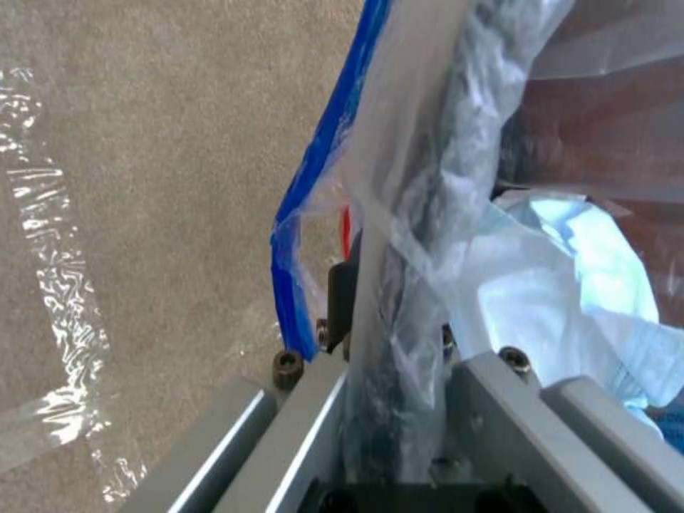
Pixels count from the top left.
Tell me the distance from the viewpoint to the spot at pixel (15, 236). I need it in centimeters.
34.6 cm
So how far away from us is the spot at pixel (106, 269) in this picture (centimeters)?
37.3 cm
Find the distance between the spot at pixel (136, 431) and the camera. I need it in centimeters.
38.4 cm
